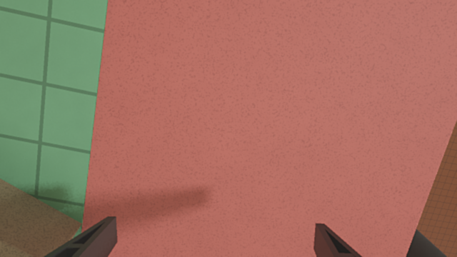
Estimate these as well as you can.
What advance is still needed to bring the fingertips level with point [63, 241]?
Estimated 3.8 centimetres.

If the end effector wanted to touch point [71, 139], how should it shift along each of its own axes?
Travel 10.1 centimetres left, 3.3 centimetres up and 5.9 centimetres forward.

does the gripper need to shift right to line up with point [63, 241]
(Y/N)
N

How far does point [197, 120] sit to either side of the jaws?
About 1.6 centimetres left.

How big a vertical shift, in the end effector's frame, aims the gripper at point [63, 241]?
Move 3.0 centimetres down.

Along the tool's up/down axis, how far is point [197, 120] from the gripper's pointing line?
4.5 centimetres up in the wrist view.

